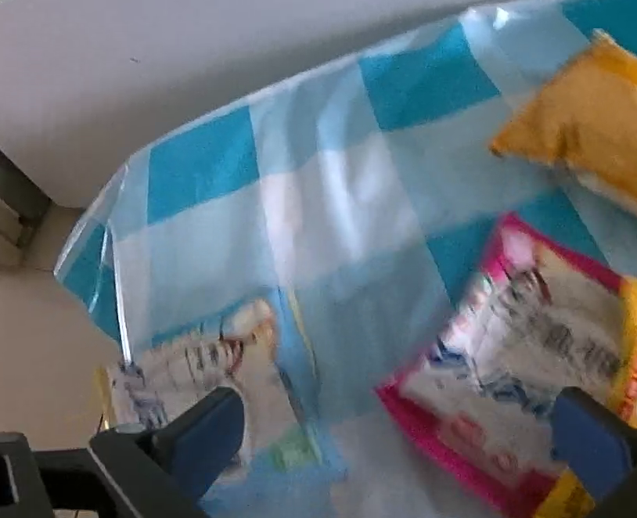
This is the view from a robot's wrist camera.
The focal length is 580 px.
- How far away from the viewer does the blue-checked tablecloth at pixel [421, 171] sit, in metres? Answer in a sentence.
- Measured from the camera, the blue-checked tablecloth at pixel [421, 171] is 0.222 metres away.
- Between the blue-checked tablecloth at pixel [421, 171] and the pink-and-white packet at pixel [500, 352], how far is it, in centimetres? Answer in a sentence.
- As the crow flies, the pink-and-white packet at pixel [500, 352] to the blue-checked tablecloth at pixel [421, 171] is 9.0 centimetres.
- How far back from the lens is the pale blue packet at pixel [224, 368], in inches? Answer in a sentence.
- The camera sees the pale blue packet at pixel [224, 368] at a depth of 7.3 inches.
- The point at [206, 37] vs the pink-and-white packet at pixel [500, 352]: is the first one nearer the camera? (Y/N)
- N
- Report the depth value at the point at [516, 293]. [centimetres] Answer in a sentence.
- The estimated depth of the point at [516, 293] from the camera is 16.7 centimetres.
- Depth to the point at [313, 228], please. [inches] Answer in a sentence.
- Relative to the camera, the point at [313, 228] sits at a depth of 8.7 inches.
